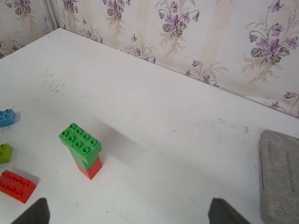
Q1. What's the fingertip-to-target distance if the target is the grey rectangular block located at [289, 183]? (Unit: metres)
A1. 0.330m.

